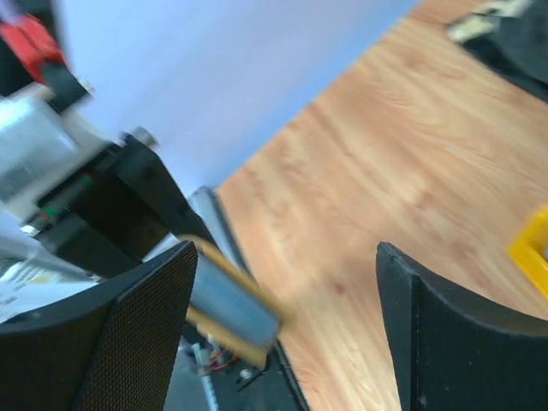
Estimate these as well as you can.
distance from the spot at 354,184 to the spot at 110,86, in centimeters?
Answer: 41.2
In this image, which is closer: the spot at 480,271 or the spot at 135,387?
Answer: spot at 135,387
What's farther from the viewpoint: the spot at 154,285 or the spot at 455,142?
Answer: spot at 455,142
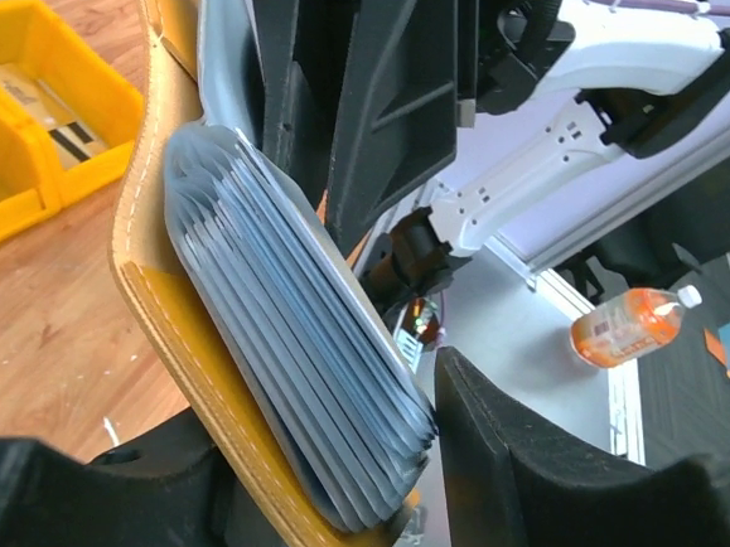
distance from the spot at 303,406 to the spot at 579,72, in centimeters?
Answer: 33.6
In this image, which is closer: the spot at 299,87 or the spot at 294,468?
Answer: spot at 294,468
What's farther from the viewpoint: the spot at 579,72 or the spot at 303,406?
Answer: spot at 579,72
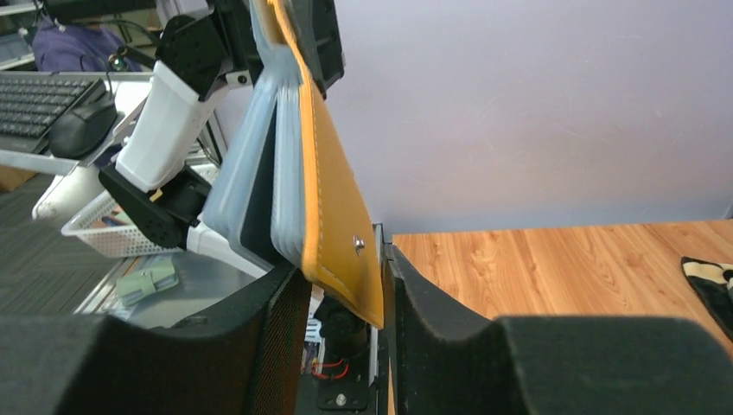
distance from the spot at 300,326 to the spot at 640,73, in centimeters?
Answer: 73.9
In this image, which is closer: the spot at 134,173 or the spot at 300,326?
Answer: spot at 300,326
